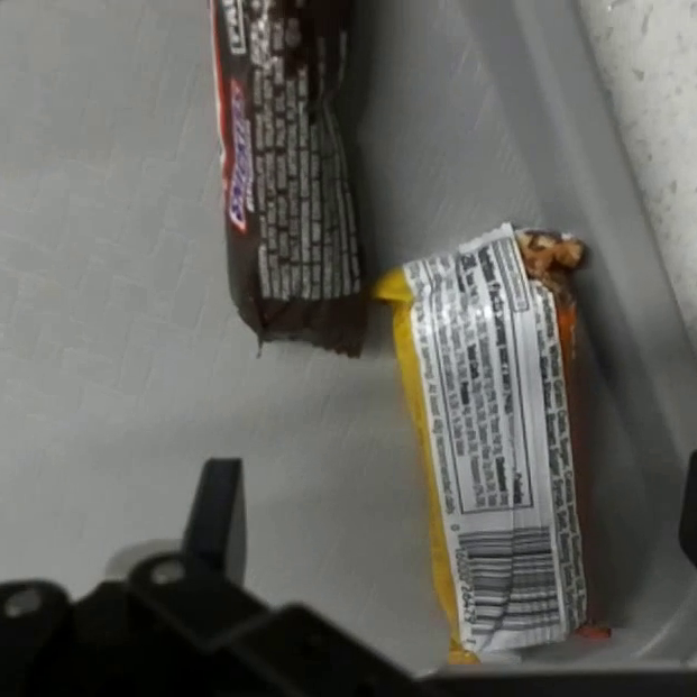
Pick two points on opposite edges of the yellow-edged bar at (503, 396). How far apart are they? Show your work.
Physical span ≈ 11.0 cm
Endpoints: (472, 241), (554, 641)
Span in the image = √((554 − 472)² + (641 − 241)²) = 408 px
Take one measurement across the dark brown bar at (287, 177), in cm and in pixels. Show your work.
Physical span ≈ 3.0 cm
Endpoints: (222, 181), (349, 174)
Span in the image = √((349 − 222)² + (181 − 174)²) = 127 px
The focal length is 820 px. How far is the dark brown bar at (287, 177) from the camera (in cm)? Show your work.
Depth = focal length × physical span ÷ span in the image = 820 × 3.0 ÷ 127 = 19.4 cm
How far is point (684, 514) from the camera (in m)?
0.158
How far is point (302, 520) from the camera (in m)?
0.242
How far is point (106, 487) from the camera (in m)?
0.244
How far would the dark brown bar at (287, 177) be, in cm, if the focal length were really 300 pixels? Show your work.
Depth = focal length × physical span ÷ span in the image = 300 × 3.0 ÷ 127 = 7.1 cm
